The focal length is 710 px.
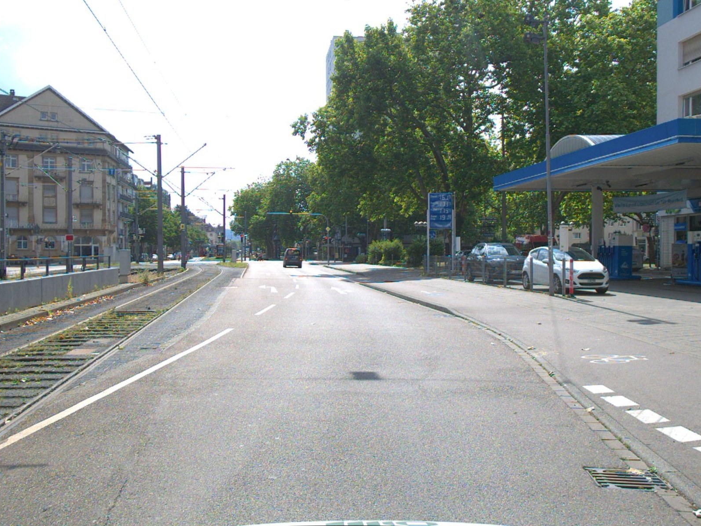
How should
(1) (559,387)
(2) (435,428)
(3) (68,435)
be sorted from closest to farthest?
(3) (68,435), (2) (435,428), (1) (559,387)

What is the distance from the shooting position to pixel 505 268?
25.9 meters

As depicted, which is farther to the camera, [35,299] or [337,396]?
[35,299]

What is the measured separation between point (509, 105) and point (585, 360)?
40448mm

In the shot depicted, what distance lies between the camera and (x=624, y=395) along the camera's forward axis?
7.90m

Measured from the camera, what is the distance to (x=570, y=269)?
67.8ft

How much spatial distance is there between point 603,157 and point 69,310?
18138mm

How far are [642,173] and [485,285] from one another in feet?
31.3

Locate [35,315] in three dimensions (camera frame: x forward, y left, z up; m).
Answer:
(14.94, 6.67, -1.05)

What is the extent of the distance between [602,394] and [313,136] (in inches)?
1864

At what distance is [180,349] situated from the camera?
11.1 meters

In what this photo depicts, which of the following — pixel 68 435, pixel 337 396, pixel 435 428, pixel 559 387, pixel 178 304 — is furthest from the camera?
pixel 178 304

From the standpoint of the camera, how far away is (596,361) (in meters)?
10.1

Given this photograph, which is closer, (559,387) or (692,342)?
(559,387)

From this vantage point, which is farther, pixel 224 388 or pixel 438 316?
pixel 438 316

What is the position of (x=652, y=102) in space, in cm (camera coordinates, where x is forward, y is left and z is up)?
(4804, -2047, 1036)

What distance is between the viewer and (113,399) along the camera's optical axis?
7279 mm

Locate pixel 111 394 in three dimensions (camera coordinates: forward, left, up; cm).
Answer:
(756, 256, -134)

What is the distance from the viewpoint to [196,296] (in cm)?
2310

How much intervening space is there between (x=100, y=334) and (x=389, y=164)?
3958 cm

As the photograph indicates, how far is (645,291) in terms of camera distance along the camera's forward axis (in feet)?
75.5

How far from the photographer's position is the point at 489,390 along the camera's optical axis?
8135 millimetres

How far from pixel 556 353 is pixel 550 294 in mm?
10669
